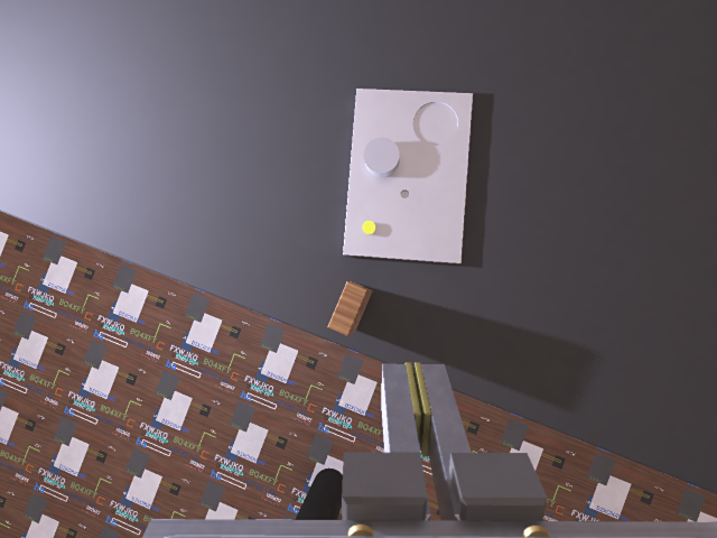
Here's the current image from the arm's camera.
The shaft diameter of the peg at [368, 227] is 14 millimeters.
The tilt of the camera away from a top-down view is 6 degrees.
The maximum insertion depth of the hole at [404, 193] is 5 millimeters.
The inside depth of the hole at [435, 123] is 3 millimeters.
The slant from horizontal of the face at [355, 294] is 0 degrees.
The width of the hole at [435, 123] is 47 millimeters.
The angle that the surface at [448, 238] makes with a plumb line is 90 degrees.
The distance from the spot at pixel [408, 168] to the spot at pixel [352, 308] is 169 millimeters.
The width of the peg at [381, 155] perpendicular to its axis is 37 millimeters.
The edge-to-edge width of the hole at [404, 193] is 9 millimeters.
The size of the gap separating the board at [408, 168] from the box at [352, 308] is 29 millimeters.
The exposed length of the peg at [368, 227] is 8 millimeters.
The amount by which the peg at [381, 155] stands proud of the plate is 17 millimeters.
